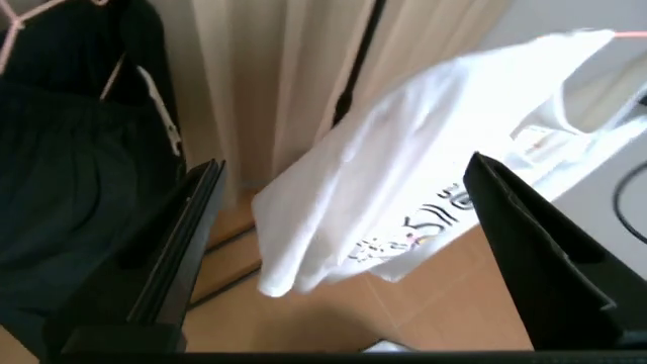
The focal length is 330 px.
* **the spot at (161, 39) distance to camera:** 494 millimeters
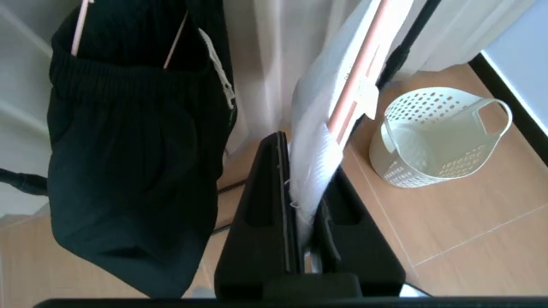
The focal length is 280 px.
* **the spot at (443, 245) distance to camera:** 1199 millimeters
